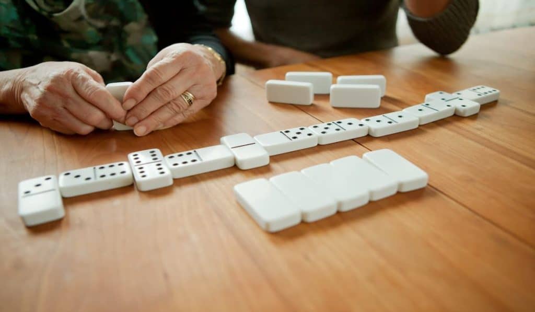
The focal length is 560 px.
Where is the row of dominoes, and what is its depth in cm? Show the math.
Location: (227, 153)
Edge pixels: (19, 201), (497, 95)
Apparent size = √((497 − 19)² + (201 − 95)²) = 490 px
Real size ≈ 35.5 cm
Distance = focal length × real size / apparent size = 560 × 35.5 / 490 = 40.6 cm
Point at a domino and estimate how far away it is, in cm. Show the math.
Location: (95, 178)
Edge pixels: (59, 185), (131, 172)
Apparent size = √((131 − 59)² + (185 − 172)²) = 73 px
Real size ≈ 5.0 cm
Distance = focal length × real size / apparent size = 560 × 5.0 / 73 = 38.4 cm
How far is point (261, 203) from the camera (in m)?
0.349
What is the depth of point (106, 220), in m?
0.352
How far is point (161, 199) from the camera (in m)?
0.370
